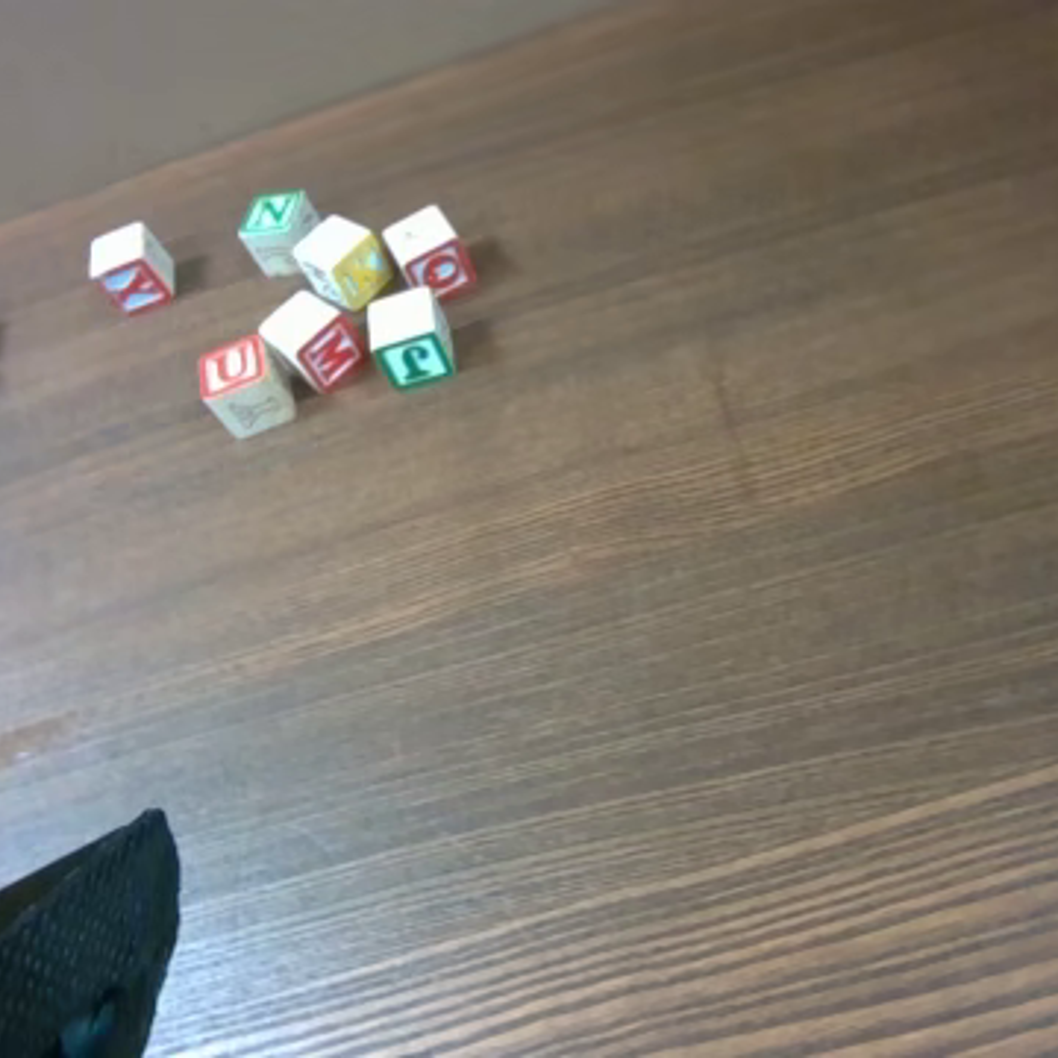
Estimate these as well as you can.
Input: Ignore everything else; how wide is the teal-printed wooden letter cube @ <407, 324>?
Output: Approximately 3.4 centimeters.
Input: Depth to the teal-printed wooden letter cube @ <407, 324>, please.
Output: Approximately 42.0 centimeters.
